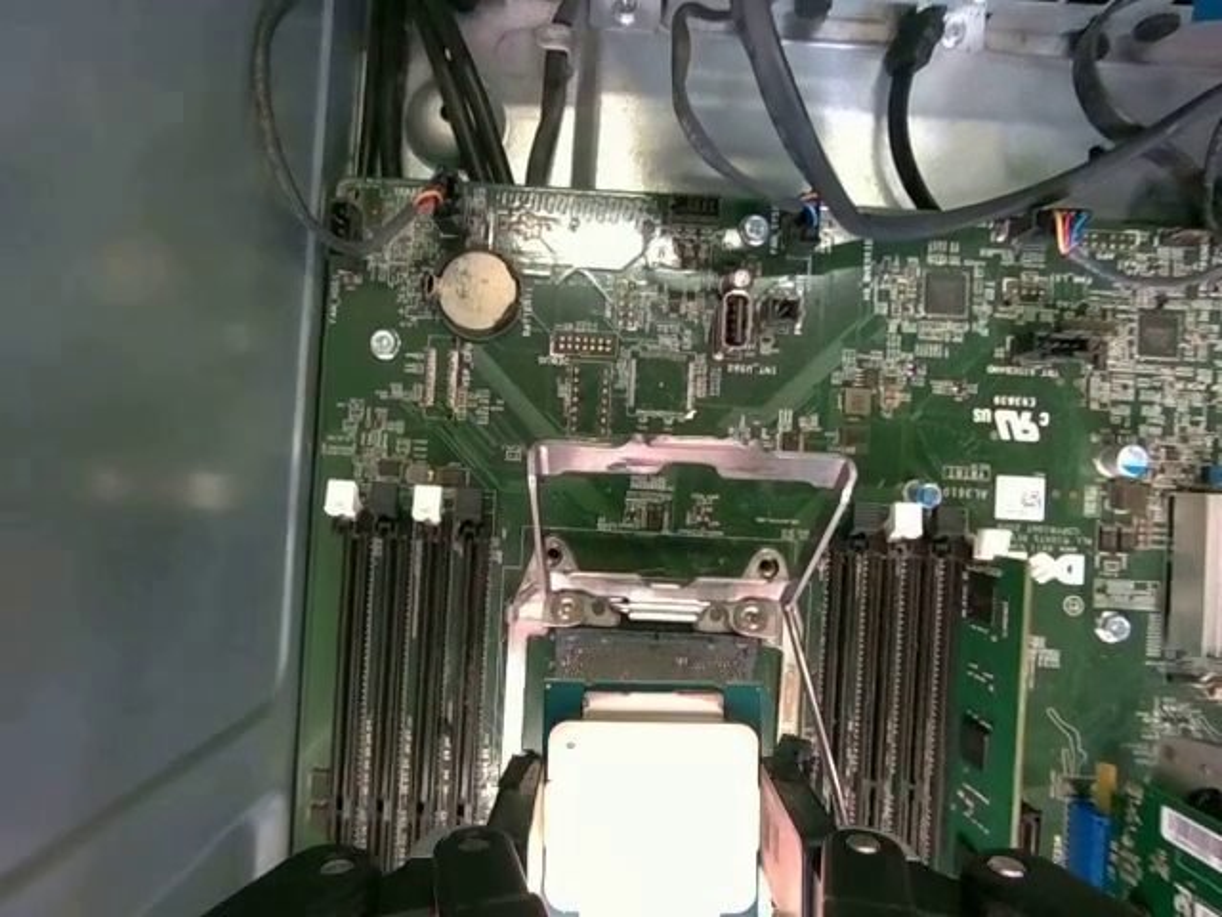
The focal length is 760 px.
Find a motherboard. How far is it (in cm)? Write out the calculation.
Location: (940, 444)
Opposite edges: (313, 520), (1191, 560)
Apparent size = sqrt((1191 - 313)**2 + (560 - 520)**2) = 879 px
Physical size ~ 22.7 cm
Distance = focal length * physical size / apparent size = 760 * 22.7 / 879 = 19.6 cm
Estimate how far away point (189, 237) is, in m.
0.13
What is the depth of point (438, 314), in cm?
19.6
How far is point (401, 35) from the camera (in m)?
0.21
